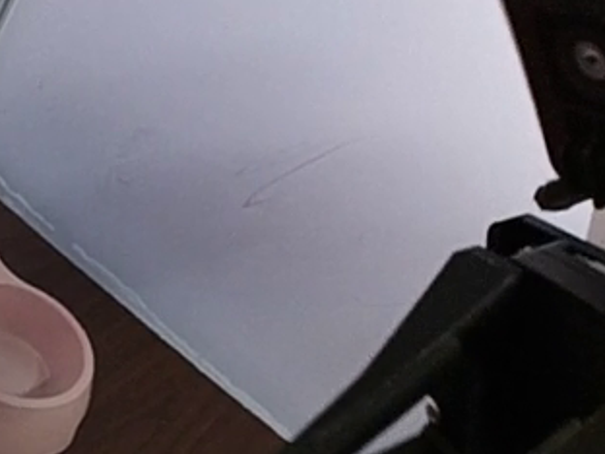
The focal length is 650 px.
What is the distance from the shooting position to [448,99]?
603 mm

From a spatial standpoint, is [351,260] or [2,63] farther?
[2,63]

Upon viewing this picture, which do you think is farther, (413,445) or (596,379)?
(413,445)

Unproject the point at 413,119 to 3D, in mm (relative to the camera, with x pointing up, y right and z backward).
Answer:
(104, 106, -614)

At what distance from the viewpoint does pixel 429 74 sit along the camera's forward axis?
1.976ft

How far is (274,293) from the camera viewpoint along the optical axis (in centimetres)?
68.3

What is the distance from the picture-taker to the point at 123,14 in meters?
0.661

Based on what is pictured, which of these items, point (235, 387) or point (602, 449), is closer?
point (602, 449)

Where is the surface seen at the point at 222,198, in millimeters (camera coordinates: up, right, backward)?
(30, -83, -677)

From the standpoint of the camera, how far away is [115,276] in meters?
0.723

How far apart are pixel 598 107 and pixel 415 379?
0.069m

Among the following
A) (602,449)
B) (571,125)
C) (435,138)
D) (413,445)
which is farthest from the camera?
(435,138)

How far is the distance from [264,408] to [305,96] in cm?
34.3

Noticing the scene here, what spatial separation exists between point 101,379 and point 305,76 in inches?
13.59

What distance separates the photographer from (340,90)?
0.625 metres

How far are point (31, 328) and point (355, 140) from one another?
0.346 meters

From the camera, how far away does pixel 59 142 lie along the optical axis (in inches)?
27.91

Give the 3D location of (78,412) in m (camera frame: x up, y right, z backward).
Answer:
(-0.138, -0.170, -0.460)

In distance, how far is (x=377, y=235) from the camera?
645 millimetres

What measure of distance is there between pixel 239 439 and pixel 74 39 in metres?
0.465

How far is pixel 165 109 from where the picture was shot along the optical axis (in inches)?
26.44

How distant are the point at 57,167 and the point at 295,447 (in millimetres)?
658

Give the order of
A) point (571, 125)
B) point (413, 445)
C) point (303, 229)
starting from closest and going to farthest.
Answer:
point (571, 125) < point (413, 445) < point (303, 229)
